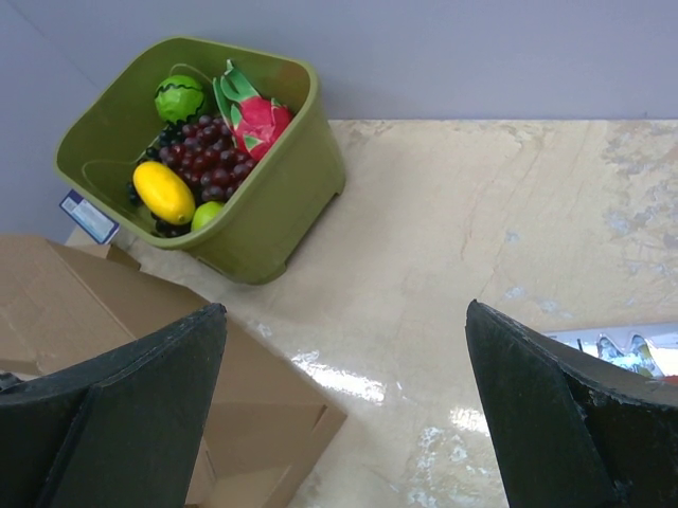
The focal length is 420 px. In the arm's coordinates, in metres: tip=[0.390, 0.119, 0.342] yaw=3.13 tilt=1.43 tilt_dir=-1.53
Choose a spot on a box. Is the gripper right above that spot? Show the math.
Box: at (65, 296)
Going straight down, the gripper lands at: (454, 437)
Error right in the image: about -0.241 m
Error up in the image: about 0.072 m
Image right, in the arm's axes = (cos(yaw), sin(yaw)) = (cos(3.13), sin(3.13)) = (-1.000, 0.012)
Image up, in the arm's axes = (-sin(yaw), cos(yaw)) = (-0.012, -1.000)
Move = error right * image right + error up * image up = -0.241 * (-1.000, 0.012) + 0.072 * (-0.012, -1.000) = (0.240, -0.075) m
Goal = tip + move = (0.390, 0.119) + (0.240, -0.075) = (0.630, 0.044) m
Length of the move = sqrt(0.240^2 + (-0.075)^2) = 0.251 m
Lined up (within 0.02 m)? 0.251 >= 0.02, so no
